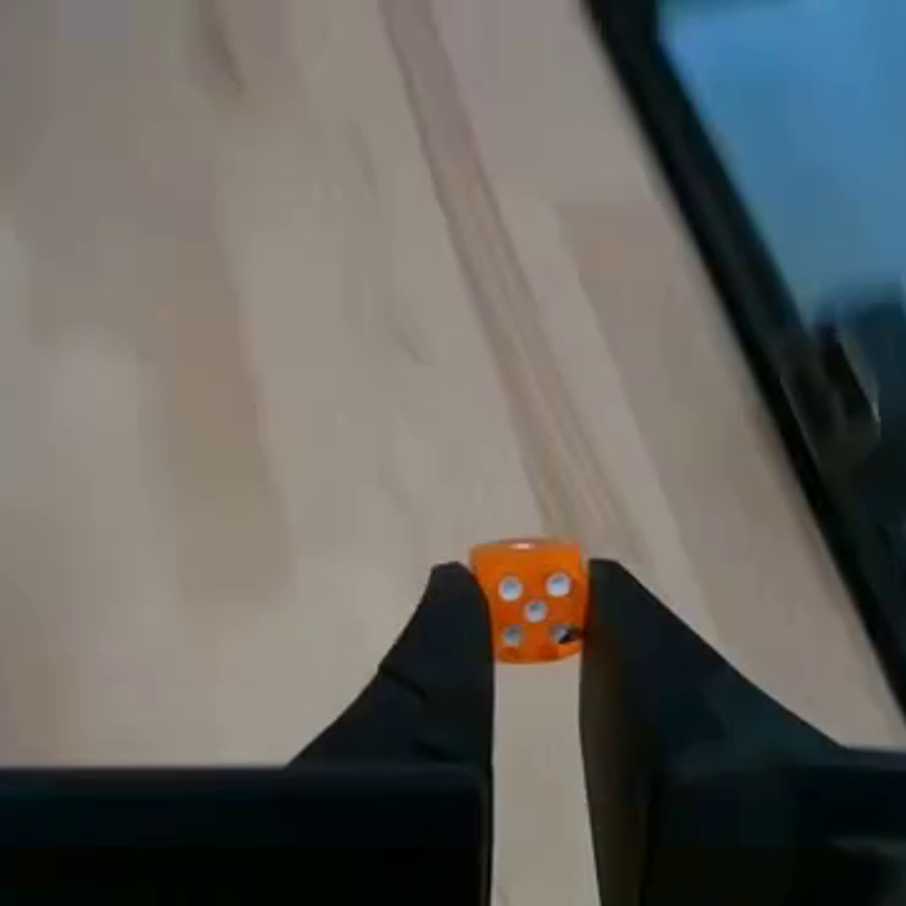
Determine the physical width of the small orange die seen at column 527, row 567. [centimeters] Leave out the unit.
1.1
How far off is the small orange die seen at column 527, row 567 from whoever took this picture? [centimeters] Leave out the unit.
9.7
